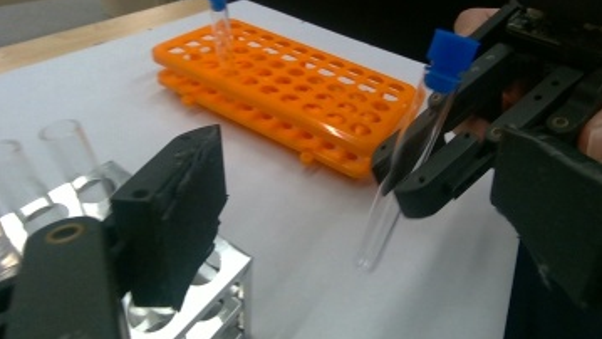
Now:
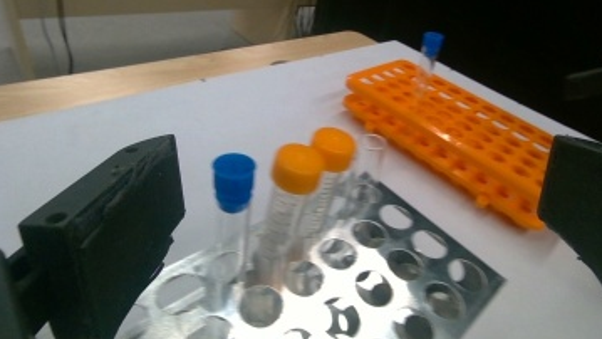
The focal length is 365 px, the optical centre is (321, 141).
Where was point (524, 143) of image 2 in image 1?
[348, 87]
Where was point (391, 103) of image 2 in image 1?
[199, 70]
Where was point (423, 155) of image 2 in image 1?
[244, 120]
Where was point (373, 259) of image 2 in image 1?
hidden
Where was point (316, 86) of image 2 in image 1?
[136, 65]
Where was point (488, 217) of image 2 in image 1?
[318, 173]
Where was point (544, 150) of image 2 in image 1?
[370, 90]
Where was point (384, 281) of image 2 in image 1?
hidden
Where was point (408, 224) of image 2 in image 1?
hidden
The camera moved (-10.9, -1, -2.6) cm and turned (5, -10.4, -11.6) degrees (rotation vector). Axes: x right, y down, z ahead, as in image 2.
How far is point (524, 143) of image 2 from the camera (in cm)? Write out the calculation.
Same point in image 1: (348, 87)
Lens distortion: small
With the camera's turn undone = (348, 87) rotated by (-5, 10.4, 11.6) degrees = (423, 131)
Shift in x = 423 - 524 = -101 px
Pixels from centre = 423 - 321 = 102 px
Depth = (focal length * move right - pixels from centre * move ahead) / shift = (365 * (-10.9) - 102 * (-2.6)) / (-101) = (-3978.5 - (-265.2)) / (-101) = -3713.3 / (-101) = 36.8 cm
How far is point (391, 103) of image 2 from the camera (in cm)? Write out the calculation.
Same point in image 1: (199, 70)
Lens distortion: small
With the camera's turn undone = (199, 70) rotated by (-5, 10.4, 11.6) degrees = (283, 89)
Shift in x = 283 - 391 = -108 px
Pixels from centre = 283 - 321 = -38 px
Depth = (focal length * move right - pixels from centre * move ahead) / shift = (365 * (-10.9) - (-38) * (-2.6)) / (-108) = (-3978.5 - 98.8) / (-108) = -4077.3 / (-108) = 37.8 cm
